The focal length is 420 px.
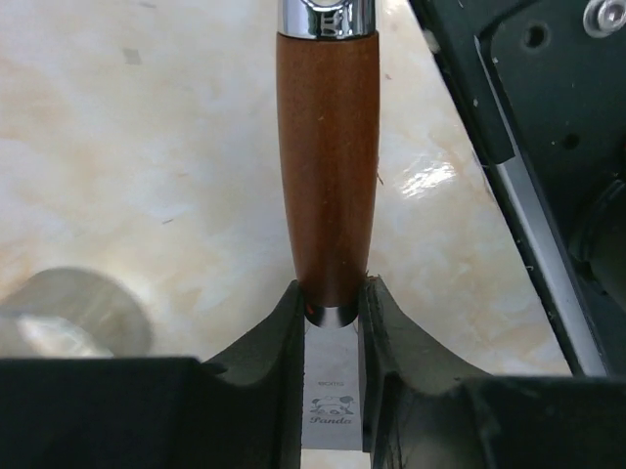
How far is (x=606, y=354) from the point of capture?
19.3cm

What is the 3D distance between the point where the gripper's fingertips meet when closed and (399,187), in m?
0.05

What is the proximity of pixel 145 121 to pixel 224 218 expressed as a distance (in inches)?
1.91

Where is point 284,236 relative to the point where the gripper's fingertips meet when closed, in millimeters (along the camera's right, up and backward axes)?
(-22, 18, -36)

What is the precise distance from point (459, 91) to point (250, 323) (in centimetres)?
13.9

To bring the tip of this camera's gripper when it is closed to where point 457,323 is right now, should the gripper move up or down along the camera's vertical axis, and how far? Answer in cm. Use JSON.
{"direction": "down", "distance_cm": 2.4}

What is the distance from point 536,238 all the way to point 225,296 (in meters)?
0.14

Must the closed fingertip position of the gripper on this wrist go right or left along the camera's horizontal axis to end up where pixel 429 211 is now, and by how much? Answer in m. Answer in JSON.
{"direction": "right", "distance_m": 0.040}

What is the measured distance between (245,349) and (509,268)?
14.0 centimetres

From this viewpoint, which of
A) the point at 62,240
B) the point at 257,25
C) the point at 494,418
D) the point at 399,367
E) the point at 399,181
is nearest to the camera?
the point at 494,418

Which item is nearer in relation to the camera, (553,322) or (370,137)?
(370,137)

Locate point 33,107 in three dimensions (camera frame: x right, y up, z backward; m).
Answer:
(-0.107, 0.049, -0.167)

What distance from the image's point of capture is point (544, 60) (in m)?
0.14

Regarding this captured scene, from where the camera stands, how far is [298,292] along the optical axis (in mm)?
130

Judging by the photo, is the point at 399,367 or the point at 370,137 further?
the point at 370,137

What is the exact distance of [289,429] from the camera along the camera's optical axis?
0.09m

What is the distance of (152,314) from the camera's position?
20.9 cm

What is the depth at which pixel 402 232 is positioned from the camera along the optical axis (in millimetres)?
180

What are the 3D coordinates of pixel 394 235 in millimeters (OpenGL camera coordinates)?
(35, -1, -181)

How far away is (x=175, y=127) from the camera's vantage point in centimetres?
16.7

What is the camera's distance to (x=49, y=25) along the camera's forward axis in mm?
154

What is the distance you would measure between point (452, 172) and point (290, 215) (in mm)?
84

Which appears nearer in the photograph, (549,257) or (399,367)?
(399,367)

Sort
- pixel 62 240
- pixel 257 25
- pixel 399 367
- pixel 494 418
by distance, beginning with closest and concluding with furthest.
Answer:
pixel 494 418, pixel 399 367, pixel 257 25, pixel 62 240

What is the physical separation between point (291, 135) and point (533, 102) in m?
0.10

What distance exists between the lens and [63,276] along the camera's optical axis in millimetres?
194

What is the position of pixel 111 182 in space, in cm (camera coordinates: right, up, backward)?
(-8.3, 2.2, -17.9)
